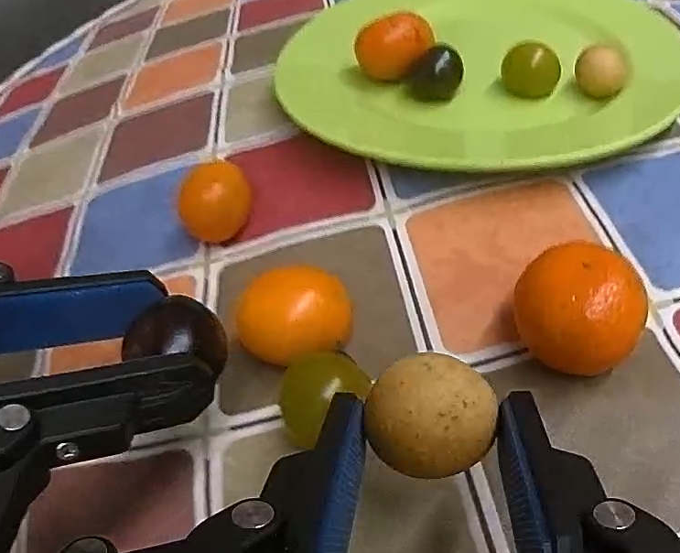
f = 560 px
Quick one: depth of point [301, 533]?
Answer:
7.8 centimetres
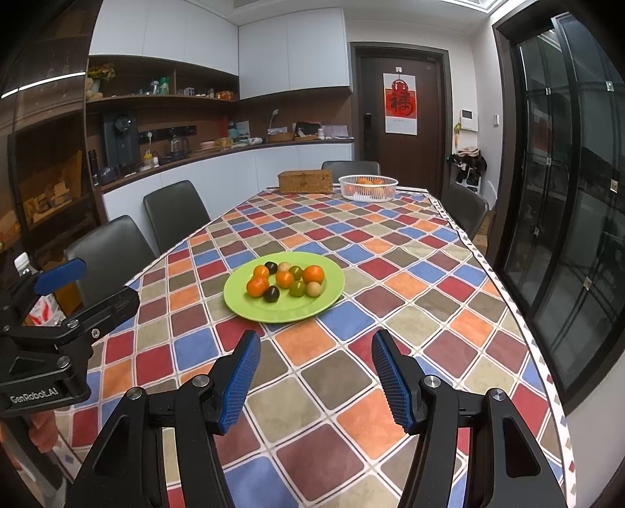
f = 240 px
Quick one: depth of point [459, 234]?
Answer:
62.6 centimetres
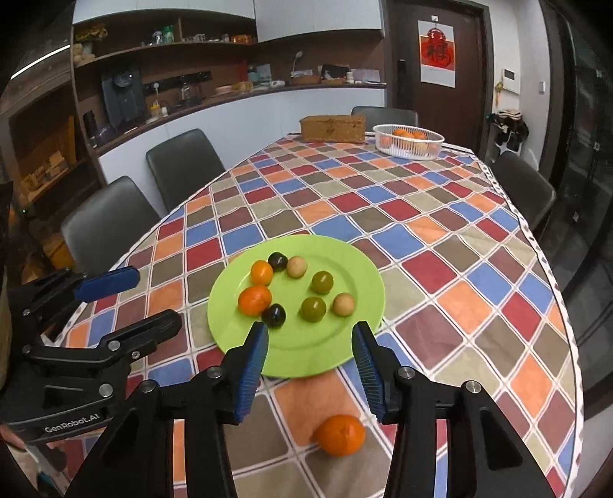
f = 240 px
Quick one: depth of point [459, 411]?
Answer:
6.1 centimetres
